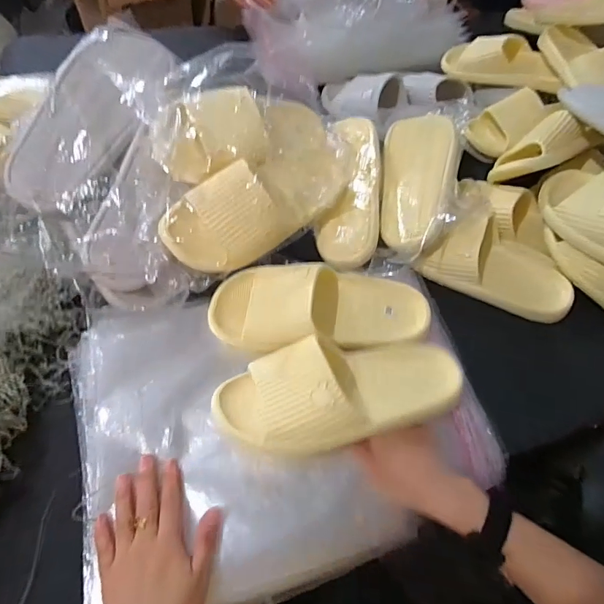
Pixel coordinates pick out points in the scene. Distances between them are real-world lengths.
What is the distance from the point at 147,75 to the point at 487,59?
1.944ft

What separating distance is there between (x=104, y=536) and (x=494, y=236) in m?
0.591

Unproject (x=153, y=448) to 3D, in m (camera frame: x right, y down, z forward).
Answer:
(-0.149, 0.149, 0.433)

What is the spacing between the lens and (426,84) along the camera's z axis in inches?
30.07

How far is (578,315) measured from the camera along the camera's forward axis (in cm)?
56.5

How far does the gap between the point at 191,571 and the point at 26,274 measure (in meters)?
0.393

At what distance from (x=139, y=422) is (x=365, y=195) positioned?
397 millimetres

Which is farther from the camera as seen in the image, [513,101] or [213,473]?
[513,101]

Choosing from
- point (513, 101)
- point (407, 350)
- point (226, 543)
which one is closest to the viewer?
point (226, 543)

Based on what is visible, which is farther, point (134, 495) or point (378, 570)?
point (378, 570)

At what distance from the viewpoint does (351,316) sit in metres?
0.506

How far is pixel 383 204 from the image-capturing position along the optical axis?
1.951 feet

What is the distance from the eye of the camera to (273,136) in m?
0.596

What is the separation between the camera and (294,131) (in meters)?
0.608

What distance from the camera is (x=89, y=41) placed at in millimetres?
537

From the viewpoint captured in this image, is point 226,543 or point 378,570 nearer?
point 226,543

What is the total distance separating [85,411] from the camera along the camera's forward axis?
0.441m

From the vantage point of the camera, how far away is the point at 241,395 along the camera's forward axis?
16.80 inches

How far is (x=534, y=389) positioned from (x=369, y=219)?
0.338 meters

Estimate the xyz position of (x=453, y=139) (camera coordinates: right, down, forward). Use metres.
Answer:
(0.222, -0.236, 0.616)

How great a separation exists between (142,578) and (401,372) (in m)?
0.301

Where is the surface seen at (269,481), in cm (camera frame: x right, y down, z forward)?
(-3.2, 17.9, 41.9)

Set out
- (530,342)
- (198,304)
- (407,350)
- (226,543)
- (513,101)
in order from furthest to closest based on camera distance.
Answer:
(513,101) > (530,342) > (198,304) > (407,350) > (226,543)
